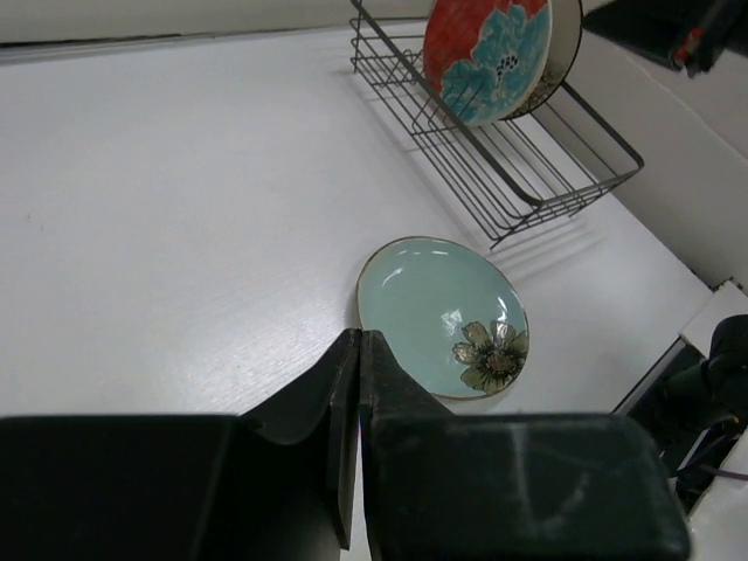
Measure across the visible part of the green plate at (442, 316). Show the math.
Actual span ≈ 19.8 cm
Opposite edges: (381, 249), (513, 381)
Apparent span = √((513 - 381)² + (381 - 249)²) = 187 px
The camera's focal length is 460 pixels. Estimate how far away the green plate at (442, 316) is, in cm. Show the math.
Depth = focal length · actual span / apparent span = 460 · 19.8 / 187 = 48.7 cm
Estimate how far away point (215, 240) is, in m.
0.47
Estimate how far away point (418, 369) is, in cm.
45.3
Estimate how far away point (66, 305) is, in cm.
38.9
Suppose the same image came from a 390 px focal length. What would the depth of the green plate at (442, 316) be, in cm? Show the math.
Depth = focal length · actual span / apparent span = 390 · 19.8 / 187 = 41.3 cm
